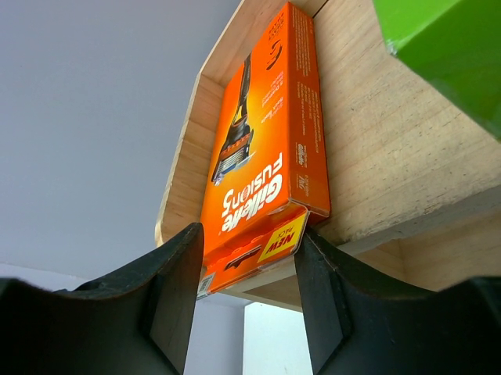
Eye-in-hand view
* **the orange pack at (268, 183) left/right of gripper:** Right.
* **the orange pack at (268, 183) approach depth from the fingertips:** 1.7 cm.
